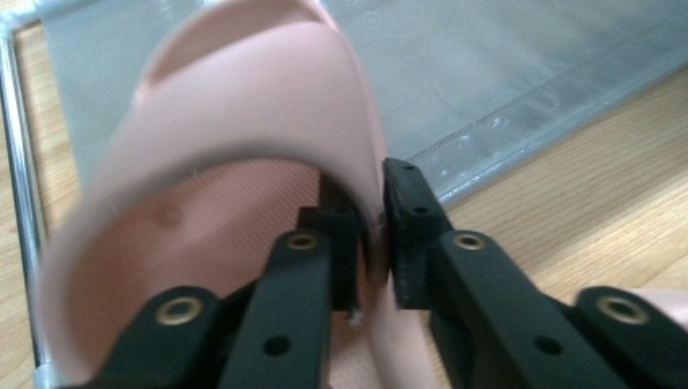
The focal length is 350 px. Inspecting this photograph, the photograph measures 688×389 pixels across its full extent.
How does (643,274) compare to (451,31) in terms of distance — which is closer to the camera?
(643,274)

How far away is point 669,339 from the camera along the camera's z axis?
0.171 feet

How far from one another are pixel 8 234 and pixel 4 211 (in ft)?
0.049

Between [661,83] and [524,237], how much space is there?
0.117 metres

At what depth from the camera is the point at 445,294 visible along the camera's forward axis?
0.230 ft

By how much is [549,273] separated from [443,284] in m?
0.101

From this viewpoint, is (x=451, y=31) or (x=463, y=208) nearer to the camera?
(x=463, y=208)

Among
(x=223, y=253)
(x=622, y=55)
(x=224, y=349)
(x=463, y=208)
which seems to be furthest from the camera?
(x=622, y=55)

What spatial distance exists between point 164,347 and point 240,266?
0.280 feet

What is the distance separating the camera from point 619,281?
142mm

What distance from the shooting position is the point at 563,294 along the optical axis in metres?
0.142

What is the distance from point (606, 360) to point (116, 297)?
12.1 cm

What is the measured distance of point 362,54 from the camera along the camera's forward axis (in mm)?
201

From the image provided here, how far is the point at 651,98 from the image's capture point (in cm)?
17.7

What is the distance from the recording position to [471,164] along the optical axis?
0.541ft

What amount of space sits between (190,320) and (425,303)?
1.96 inches

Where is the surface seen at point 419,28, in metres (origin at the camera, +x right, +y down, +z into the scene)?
(0.044, -0.098, 0.207)

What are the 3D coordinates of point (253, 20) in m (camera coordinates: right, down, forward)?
(-0.039, -0.076, 0.153)

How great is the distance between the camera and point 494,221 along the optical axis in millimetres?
157

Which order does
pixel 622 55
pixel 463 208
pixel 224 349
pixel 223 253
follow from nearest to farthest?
pixel 224 349
pixel 223 253
pixel 463 208
pixel 622 55

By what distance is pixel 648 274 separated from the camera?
0.142 meters

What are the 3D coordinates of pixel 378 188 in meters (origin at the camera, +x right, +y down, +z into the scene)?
(0.009, -0.002, 0.092)

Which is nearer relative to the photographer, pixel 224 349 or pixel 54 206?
pixel 224 349
